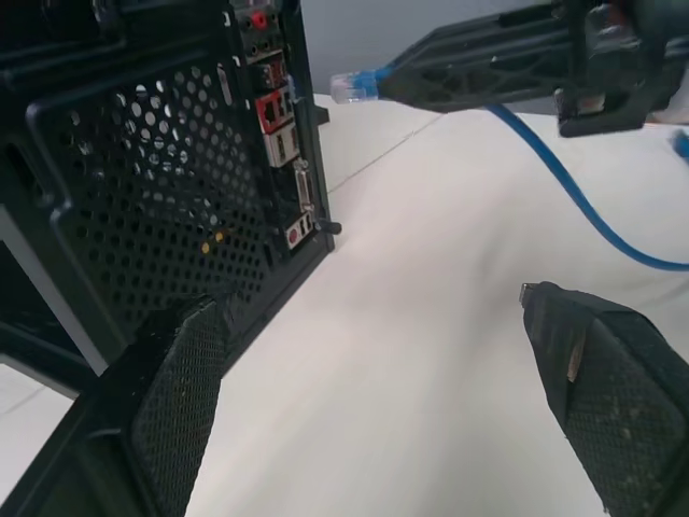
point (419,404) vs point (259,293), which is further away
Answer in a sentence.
Point (259,293) is the more distant one.
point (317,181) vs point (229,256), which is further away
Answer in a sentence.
Point (317,181) is the more distant one.
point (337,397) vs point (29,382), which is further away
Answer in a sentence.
Point (29,382) is the more distant one.
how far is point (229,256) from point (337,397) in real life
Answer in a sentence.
I'd say 0.098 meters.
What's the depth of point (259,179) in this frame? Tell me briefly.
Maybe 0.250 meters.
